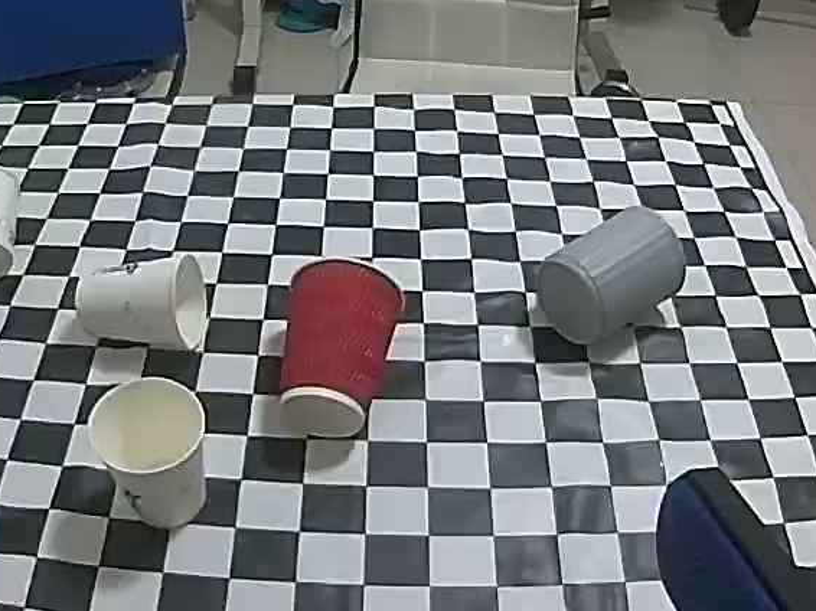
> So that the arms' paths don't cross, which object should the left-hand arm in the image handle, the grey cup at (x=610, y=271) or the red cup at (x=338, y=349)?
[a] the red cup
[b] the grey cup
a
> Does nudging the red cup at (x=338, y=349) on its left side, as the camera sees it, move it closer or farther, relative to the white paper cup at (x=153, y=450)?
[a] closer
[b] farther
b
> From the camera's spot, on which side of the grey cup at (x=610, y=271) should I tell someone to look for the white paper cup at (x=153, y=450), left or right?
[a] right
[b] left
b
> In top-left-origin pixel coordinates, would checking whether the y of the white paper cup at (x=153, y=450) exceeds the y of the red cup at (x=338, y=349) return true?
[a] yes
[b] no
a
